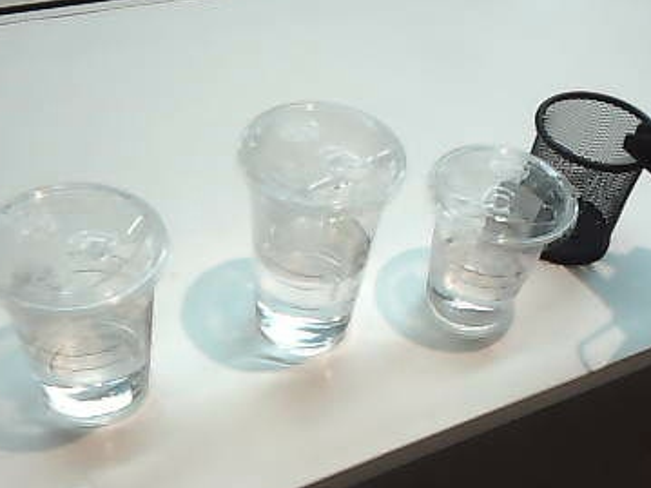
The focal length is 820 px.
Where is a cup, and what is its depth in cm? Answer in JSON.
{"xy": [71, 254], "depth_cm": 42.6}
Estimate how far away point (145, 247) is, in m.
0.435
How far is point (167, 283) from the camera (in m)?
0.583
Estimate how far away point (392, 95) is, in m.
0.773
